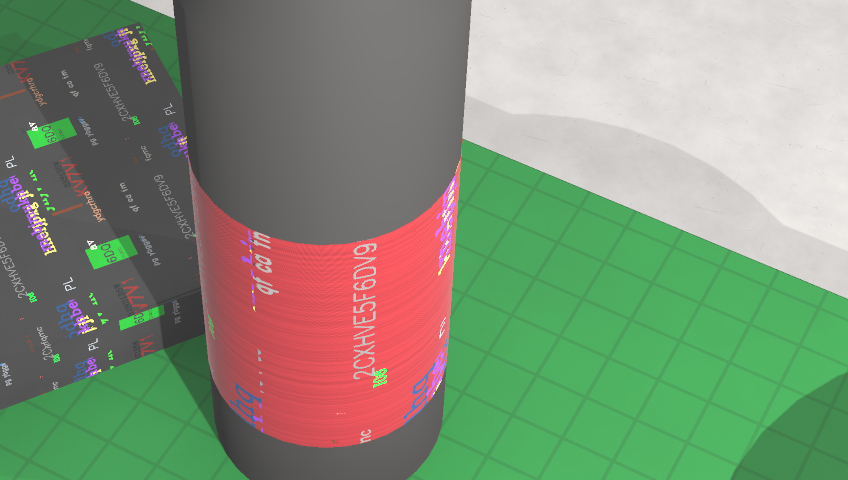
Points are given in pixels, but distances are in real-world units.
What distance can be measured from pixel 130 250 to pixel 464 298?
134 mm

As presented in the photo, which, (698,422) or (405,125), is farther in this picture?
(698,422)

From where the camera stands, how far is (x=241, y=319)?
2.076 ft

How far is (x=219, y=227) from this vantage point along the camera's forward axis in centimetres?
60.3

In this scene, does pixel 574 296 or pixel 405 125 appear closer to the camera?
pixel 405 125

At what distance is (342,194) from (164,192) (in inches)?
8.21

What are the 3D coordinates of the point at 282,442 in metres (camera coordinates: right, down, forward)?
(-0.050, 0.072, 0.679)

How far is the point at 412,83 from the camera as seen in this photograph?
544 millimetres

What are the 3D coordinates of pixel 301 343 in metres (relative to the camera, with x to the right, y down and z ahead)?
(-0.040, 0.034, 0.628)

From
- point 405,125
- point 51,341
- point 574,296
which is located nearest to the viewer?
point 405,125

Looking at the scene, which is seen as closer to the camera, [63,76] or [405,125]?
[405,125]

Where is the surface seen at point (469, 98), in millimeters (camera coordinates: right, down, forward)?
(49, -154, 2080)

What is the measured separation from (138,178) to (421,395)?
0.163m

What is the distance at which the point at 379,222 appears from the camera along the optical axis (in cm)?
58.5

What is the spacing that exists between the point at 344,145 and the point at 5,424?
0.241 meters

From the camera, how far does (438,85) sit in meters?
0.555

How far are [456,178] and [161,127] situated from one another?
210mm

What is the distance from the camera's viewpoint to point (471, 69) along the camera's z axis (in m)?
2.107

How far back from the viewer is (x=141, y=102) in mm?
792

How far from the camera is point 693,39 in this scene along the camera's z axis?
84.51 inches

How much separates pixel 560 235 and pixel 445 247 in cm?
17.0

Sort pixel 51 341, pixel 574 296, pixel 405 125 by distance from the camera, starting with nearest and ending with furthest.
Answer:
pixel 405 125 < pixel 51 341 < pixel 574 296

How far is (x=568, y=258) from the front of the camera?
784 millimetres
